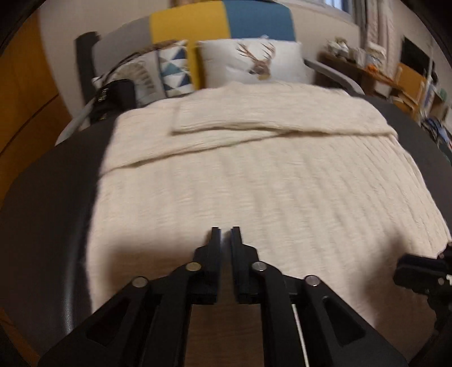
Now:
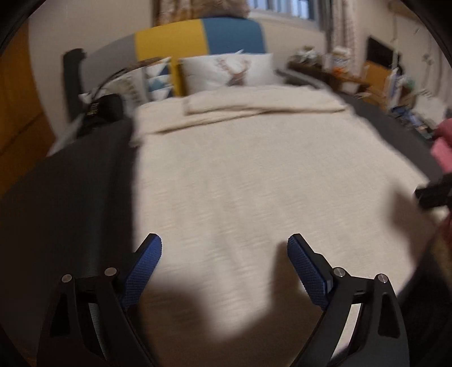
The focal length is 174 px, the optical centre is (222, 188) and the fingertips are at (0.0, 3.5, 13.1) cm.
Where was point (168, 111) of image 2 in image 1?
[153, 125]
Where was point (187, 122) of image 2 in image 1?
[166, 150]
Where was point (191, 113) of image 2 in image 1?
[177, 133]
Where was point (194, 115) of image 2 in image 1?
[180, 136]
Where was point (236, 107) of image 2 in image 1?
[243, 125]
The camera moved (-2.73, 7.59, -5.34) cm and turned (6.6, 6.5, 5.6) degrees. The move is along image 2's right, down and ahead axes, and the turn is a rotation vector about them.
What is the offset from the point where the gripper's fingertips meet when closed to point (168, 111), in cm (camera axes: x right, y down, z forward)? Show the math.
Match in image 1: (153, 125)
Lens distortion: too large to triangulate
Depth by eye ≈ 28.4 cm
Right of the camera ≈ -10.0 cm
Down from the camera ≈ -14.1 cm
Offset = (right, down, depth) - fingertips = (-10.0, -14.1, 28.4) - (0.0, 3.5, 13.1) = (-10.0, -17.6, 15.3) cm
Between the fingers? no
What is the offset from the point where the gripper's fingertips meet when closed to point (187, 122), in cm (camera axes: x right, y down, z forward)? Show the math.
Match in image 1: (166, 150)
Lens distortion: too large to triangulate
Depth by eye ≈ 25.3 cm
Right of the camera ≈ -5.6 cm
Down from the camera ≈ -10.4 cm
Offset = (right, down, depth) - fingertips = (-5.6, -10.4, 25.3) - (0.0, 3.5, 13.1) = (-5.6, -13.9, 12.2) cm
Between the fingers? no
